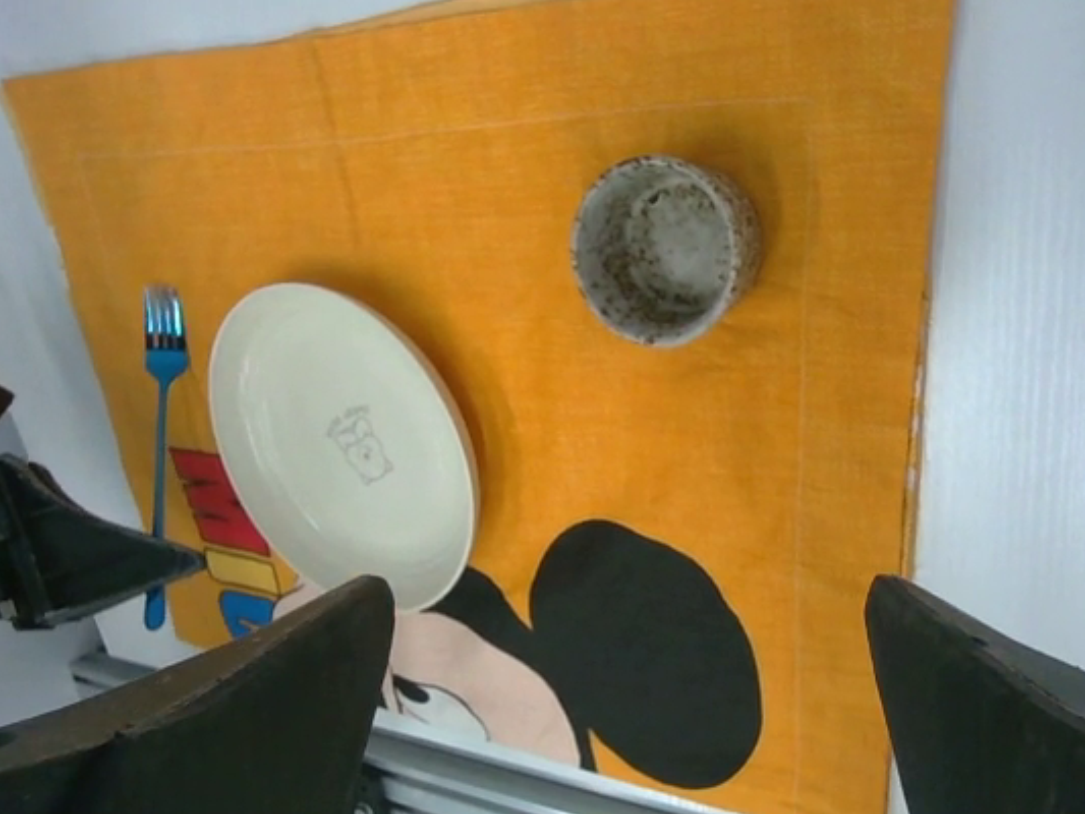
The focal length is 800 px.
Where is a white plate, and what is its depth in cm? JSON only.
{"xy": [336, 424], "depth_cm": 46.8}
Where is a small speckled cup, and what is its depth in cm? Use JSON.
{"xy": [668, 230], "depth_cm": 33.4}
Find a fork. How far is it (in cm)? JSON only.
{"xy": [165, 326], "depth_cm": 50.9}
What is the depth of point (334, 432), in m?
0.472
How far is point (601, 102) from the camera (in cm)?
33.0
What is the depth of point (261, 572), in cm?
56.6
